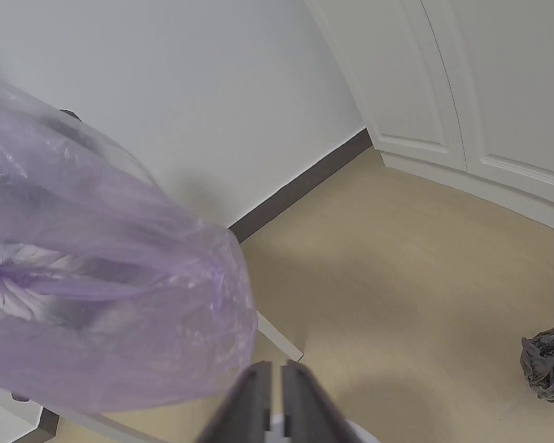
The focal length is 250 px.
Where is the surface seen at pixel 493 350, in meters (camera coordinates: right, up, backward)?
(0.388, -0.225, -0.338)

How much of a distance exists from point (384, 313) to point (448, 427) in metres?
0.268

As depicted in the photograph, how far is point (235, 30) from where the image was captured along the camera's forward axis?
794mm

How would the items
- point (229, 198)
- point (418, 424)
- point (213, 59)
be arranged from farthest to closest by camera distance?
point (229, 198) → point (213, 59) → point (418, 424)

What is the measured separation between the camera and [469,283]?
45.9 centimetres

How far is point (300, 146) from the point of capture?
1034 mm

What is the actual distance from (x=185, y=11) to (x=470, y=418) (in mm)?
1299

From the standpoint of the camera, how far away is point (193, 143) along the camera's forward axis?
0.896 meters

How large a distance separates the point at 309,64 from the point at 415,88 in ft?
1.670

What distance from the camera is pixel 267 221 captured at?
1.105 m

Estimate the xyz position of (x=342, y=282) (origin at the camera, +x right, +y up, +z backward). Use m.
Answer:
(0.174, -0.162, -0.655)

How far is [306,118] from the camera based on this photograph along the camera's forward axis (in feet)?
3.274

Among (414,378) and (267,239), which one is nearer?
(414,378)

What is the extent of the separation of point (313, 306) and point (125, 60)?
994 mm

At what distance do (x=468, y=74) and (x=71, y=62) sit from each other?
1.146 meters

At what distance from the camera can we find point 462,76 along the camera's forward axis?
16.41 inches

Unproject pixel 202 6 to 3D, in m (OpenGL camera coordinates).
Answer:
(-0.258, 0.763, -0.724)

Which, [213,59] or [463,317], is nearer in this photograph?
[463,317]

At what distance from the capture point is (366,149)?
1.139m

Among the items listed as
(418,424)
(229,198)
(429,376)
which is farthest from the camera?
(229,198)

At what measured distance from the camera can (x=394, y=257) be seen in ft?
2.052

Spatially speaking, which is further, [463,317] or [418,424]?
[463,317]

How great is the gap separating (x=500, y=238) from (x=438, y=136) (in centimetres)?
30.3
